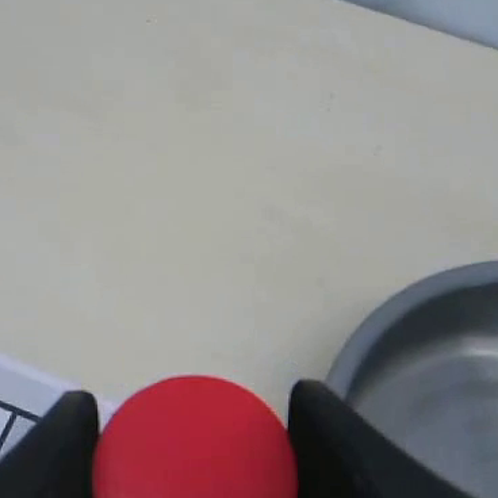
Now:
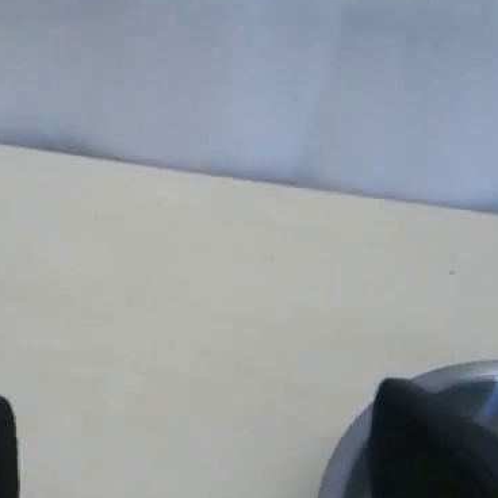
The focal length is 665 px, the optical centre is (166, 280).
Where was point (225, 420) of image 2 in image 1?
[250, 269]
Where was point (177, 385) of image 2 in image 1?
[208, 224]
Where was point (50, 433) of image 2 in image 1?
[71, 255]
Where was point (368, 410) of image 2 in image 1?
[399, 297]
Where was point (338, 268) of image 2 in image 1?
[410, 116]
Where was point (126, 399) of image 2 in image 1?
[153, 232]
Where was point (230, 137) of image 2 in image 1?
out of view
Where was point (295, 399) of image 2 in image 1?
[327, 259]
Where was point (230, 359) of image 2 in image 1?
[269, 204]
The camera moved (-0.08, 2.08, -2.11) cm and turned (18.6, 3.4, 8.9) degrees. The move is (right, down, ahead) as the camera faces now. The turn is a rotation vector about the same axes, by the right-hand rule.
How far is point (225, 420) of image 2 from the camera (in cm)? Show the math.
In image 1: (250, 269)
Lens distortion: small
Without the rotation = (250, 269) rotated by (-18.6, -3.4, -8.9) degrees = (227, 480)
Disparity in y = 480 − 420 = 60 px
Pixels from centre = 480 − 280 = 200 px
Depth = (focal length × move down − pixels from centre × move ahead) / disparity = (665 × 2.08 − 200 × (-2.11)) / 60 = (1383.2 − (-422)) / 60 = 1805.2 / 60 = 30.1 cm
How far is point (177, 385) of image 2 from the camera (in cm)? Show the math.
In image 1: (208, 224)
Lens distortion: small
Without the rotation = (208, 224) rotated by (-18.6, -3.4, -8.9) degrees = (177, 439)
Disparity in y = 439 − 385 = 54 px
Pixels from centre = 439 − 280 = 159 px
Depth = (focal length × move down − pixels from centre × move ahead) / disparity = (665 × 2.08 − 159 × (-2.11)) / 54 = (1383.2 − (-335.49)) / 54 = 1718.69 / 54 = 31.8 cm
